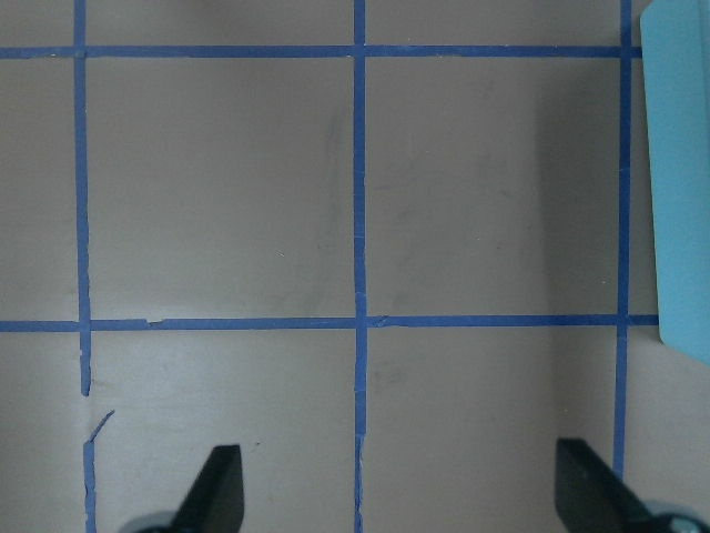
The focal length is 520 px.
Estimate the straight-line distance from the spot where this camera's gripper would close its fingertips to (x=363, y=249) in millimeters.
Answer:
309

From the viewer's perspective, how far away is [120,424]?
0.47 m

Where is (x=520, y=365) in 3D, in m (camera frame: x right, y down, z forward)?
(0.149, 0.090, 0.470)

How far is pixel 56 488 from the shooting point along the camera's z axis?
469 mm

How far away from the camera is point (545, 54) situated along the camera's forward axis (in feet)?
1.49

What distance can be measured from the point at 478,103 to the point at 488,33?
6.1 centimetres

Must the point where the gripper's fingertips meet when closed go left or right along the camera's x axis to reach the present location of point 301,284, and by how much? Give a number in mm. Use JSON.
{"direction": "left", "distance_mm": 62}

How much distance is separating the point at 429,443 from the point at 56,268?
0.37 metres

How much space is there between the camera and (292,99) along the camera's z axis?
17.76 inches

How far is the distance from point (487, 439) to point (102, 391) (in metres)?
0.35

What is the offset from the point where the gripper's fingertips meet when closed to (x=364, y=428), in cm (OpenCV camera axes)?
(-0.5, 9.0, 31.1)

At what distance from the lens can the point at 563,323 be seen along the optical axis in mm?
469

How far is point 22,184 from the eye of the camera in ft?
1.48

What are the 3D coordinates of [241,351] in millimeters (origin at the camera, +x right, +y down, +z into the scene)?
(-104, 76, 464)

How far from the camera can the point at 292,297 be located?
0.46 metres

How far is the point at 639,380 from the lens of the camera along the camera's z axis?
18.64 inches

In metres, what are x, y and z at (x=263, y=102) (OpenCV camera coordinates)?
(-0.082, -0.143, 0.451)

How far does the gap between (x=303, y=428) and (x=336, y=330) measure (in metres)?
0.10

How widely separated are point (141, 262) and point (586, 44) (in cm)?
43.8

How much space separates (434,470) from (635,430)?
0.623 ft

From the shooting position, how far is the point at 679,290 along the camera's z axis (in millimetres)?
432

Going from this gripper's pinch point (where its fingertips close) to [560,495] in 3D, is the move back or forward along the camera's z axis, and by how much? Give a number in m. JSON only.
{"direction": "back", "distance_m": 0.019}
